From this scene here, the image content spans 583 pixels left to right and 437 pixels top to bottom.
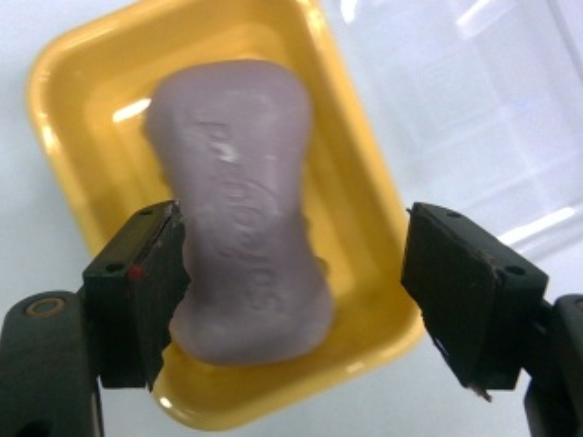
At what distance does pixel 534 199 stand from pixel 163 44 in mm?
150

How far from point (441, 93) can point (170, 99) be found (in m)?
0.10

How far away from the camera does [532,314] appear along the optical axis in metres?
0.07

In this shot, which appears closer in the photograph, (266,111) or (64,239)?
(266,111)

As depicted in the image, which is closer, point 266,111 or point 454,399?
point 266,111

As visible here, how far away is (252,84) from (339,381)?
9.3 cm

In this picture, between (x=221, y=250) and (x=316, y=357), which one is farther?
(x=316, y=357)

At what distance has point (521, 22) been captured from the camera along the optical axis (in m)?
0.16

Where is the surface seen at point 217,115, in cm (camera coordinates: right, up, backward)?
(-2.2, 3.0, -11.4)

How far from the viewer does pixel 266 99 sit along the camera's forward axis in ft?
0.37

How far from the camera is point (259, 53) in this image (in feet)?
0.45

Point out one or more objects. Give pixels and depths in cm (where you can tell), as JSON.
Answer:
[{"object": "clear lid", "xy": [511, 117]}, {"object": "lilac soap bar", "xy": [252, 226], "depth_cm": 11.0}, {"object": "yellow dish", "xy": [68, 110], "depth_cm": 11.7}]

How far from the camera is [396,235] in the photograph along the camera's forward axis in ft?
0.40

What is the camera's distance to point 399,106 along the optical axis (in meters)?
0.15

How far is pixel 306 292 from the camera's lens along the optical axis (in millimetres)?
118

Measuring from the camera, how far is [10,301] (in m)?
0.14

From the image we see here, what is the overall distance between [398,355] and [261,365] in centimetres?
4.3

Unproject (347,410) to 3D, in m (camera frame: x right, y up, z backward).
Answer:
(0.022, -0.076, -0.158)
